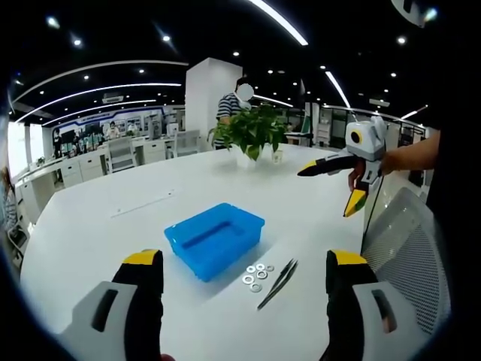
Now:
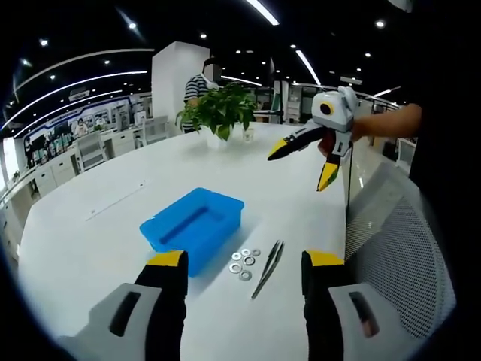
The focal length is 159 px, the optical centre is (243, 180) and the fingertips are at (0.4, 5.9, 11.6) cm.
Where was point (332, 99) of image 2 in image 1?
[362, 128]
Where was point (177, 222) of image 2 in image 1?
[200, 231]
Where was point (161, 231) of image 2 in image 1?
[184, 237]
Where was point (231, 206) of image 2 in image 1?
[253, 223]
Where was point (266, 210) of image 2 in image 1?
[286, 230]
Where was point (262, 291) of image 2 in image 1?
[269, 303]
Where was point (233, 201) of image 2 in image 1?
[255, 218]
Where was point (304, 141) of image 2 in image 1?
[334, 166]
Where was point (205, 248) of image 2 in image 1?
[222, 258]
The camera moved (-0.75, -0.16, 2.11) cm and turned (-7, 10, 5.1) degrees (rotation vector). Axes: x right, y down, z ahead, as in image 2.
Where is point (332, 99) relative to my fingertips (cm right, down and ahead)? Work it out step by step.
Same point in image 1: (362, 128)
Lens distortion: too large to triangulate
Depth: about 21.1 cm
Right of the camera: about 14.9 cm
Down from the camera: about -13.7 cm
From the fingertips = (right, down, depth) - fingertips = (14.9, -13.7, 21.1) - (0.4, 5.9, 11.6) = (14.5, -19.6, 9.5) cm
Between the fingers? no
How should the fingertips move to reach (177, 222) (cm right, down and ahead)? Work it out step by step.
Same point in image 1: (200, 231)
Lens distortion: small
Corrected for the turn = (200, 231) rotated by (7, -10, -5.1) degrees = (175, 218)
Shift in y = 218 - 222 = -4 px, too small to triangulate
Depth: about 30.1 cm
Right of the camera: about -13.7 cm
Down from the camera: about 8.5 cm
From the fingertips = (right, down, depth) - fingertips = (-13.7, 8.5, 30.1) - (0.4, 5.9, 11.6) = (-14.1, 2.6, 18.5) cm
Between the fingers? no
